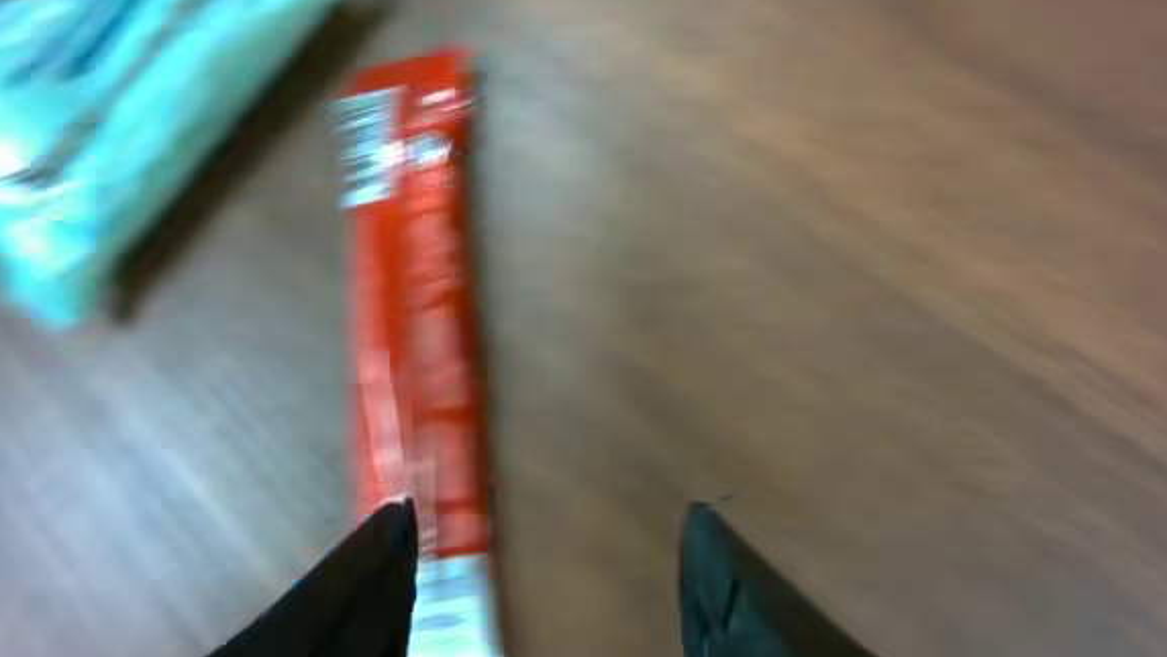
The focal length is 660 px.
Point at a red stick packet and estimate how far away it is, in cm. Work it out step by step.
Pixel: (404, 109)
Edges: (355, 359), (475, 353)
Apparent span = √((475 − 355)² + (359 − 353)²) = 120 px
Real span ≈ 2.9 cm
Distance from the camera = focal length × real span ÷ apparent span = 660 × 2.9 ÷ 120 = 15.9 cm
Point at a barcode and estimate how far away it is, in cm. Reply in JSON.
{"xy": [364, 111], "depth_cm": 17.0}
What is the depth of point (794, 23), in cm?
16.2
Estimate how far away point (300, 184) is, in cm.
17.7
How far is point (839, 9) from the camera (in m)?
0.161
